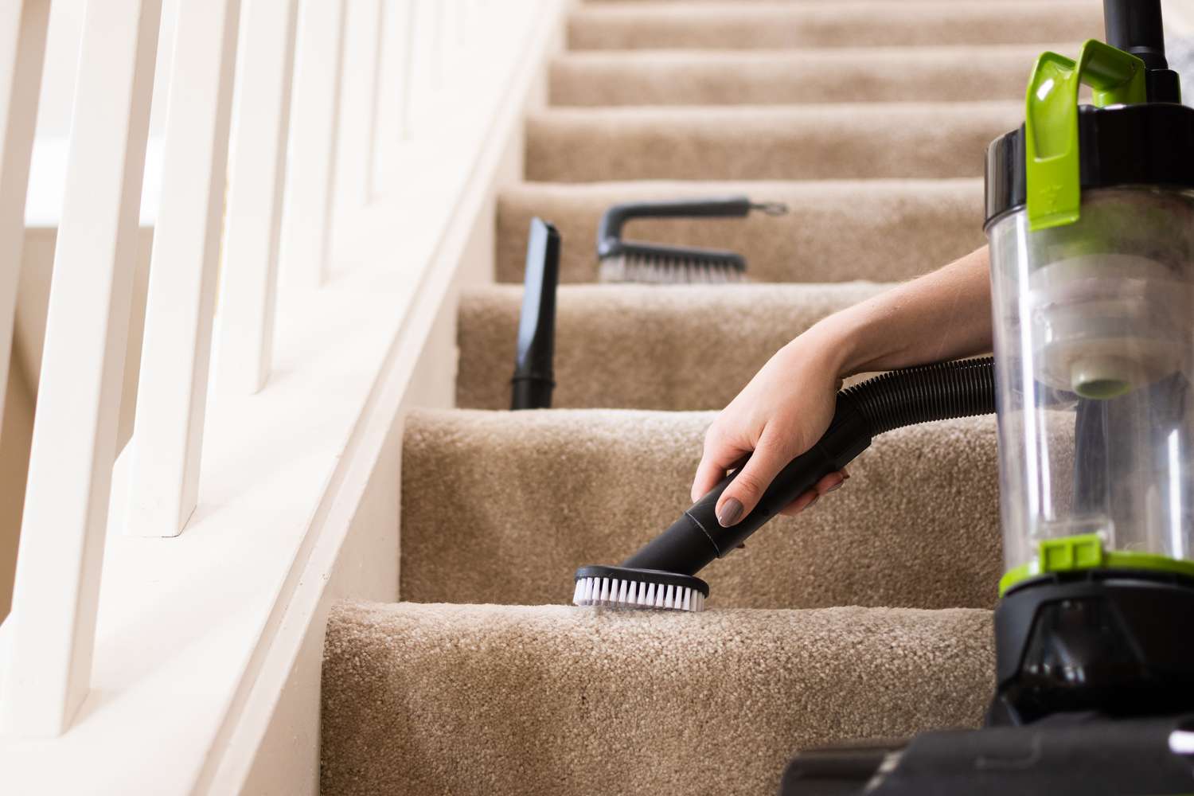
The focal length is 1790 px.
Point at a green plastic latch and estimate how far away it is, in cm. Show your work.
Location: (1063, 123)
Edges: (1029, 228), (1101, 42)
Apparent size = √((1101 − 1029)² + (228 − 42)²) = 199 px
Actual size ≈ 13.0 cm
Distance from the camera = focal length × actual size ÷ apparent size = 1790 × 13.0 ÷ 199 = 116.9 cm
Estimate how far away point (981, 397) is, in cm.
134.7
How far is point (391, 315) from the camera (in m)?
1.734
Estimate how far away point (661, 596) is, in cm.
138.4
